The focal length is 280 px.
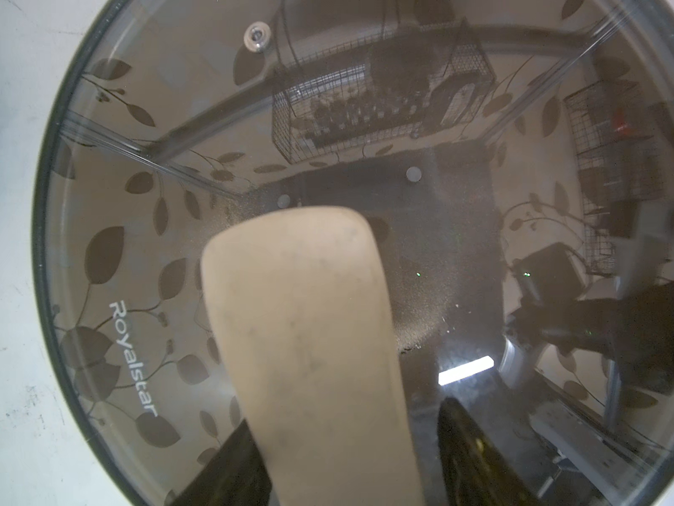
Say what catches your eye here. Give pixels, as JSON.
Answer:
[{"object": "pot lid", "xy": [438, 227]}]

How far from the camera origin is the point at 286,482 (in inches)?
2.79

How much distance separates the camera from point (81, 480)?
0.294m

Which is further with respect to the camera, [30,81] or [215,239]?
[30,81]

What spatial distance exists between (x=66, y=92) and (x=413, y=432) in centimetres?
17.5

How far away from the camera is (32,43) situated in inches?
9.77

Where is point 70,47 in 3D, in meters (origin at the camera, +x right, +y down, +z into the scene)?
(-0.212, -0.155, 0.243)

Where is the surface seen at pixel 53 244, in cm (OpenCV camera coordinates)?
(-13.7, -0.4, 14.8)

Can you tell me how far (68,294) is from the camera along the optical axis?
0.519 ft

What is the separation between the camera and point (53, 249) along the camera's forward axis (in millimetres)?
149

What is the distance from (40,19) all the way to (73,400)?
0.281 m

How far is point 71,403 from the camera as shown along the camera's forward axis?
6.14 inches

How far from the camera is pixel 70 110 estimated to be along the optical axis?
0.421 feet

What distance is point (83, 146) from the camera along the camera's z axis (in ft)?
0.460

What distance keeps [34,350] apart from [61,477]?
4.84 inches

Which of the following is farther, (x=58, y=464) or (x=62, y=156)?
(x=58, y=464)
